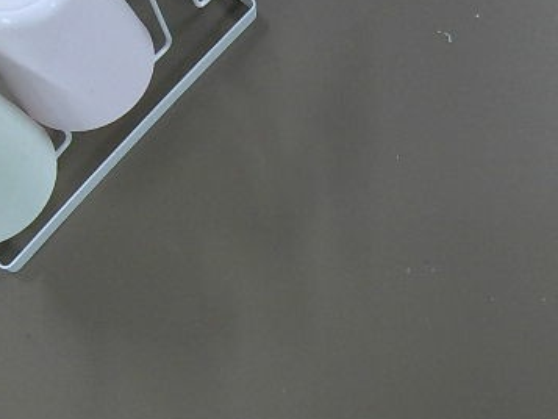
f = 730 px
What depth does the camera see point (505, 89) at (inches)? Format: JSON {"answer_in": 18.8}
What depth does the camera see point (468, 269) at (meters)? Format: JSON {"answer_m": 0.448}
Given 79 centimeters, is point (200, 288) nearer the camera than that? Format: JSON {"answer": true}
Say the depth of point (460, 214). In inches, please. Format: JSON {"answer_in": 18.0}
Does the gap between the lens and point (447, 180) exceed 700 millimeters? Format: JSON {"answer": false}
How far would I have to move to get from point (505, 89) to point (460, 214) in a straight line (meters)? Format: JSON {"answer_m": 0.092}
